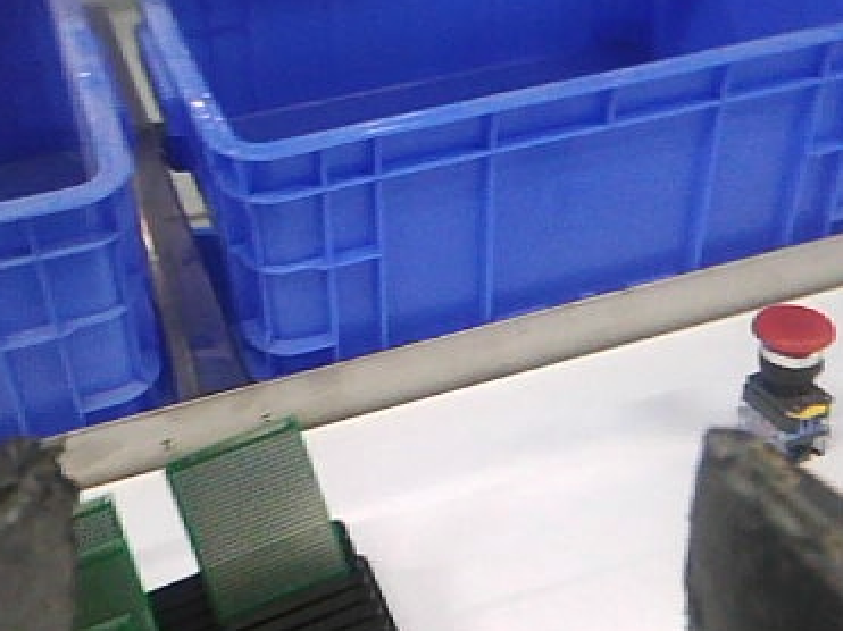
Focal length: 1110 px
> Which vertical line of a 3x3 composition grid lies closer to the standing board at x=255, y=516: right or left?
left
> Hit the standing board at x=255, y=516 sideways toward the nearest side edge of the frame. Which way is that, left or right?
left
